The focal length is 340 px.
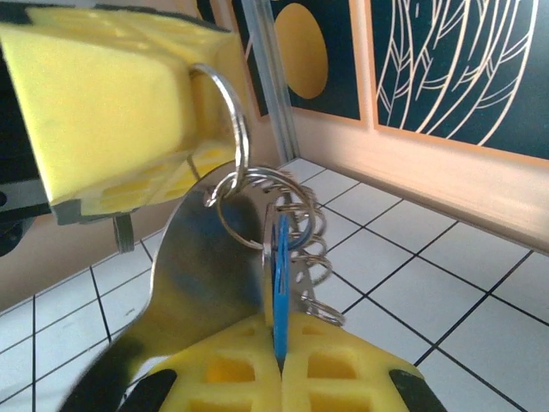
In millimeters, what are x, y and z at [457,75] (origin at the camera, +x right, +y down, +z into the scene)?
(238, -173, 436)

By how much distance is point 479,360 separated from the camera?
33.6 cm

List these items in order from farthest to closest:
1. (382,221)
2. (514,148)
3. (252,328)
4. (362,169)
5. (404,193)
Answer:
(362,169) → (404,193) → (382,221) → (514,148) → (252,328)

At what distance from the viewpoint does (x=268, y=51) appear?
0.718 metres

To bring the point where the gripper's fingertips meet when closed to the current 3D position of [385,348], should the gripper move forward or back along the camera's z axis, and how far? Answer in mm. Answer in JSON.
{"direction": "forward", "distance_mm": 277}

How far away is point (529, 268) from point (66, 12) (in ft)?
1.655

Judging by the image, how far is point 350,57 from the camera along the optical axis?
1.869 ft

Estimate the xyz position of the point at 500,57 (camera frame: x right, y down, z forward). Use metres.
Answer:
(0.260, -0.175, 0.386)

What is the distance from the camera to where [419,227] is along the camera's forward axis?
51.5 cm

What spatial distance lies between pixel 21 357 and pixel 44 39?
0.588 metres

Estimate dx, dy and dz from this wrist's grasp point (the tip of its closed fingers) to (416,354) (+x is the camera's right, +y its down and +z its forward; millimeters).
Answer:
(149, 119, 264)

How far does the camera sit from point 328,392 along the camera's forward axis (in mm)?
58

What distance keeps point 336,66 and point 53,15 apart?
59.4 centimetres

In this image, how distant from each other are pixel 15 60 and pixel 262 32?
721 mm

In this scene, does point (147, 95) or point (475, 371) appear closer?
point (147, 95)

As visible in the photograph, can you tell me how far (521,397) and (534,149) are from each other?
276 mm

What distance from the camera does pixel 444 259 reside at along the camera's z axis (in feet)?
1.487

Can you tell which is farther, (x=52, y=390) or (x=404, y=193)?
(x=404, y=193)

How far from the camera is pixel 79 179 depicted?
65mm

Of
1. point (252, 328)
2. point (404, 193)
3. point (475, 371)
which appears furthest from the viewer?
point (404, 193)

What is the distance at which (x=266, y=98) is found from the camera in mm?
775

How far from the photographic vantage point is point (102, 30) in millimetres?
70

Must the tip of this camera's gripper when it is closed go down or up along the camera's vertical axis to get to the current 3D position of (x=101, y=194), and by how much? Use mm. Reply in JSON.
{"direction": "up", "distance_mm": 38}

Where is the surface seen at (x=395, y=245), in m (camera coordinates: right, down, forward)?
(0.178, 0.053, 0.496)

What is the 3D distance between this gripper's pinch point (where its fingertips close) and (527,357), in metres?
0.358

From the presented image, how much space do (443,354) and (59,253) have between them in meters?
0.656
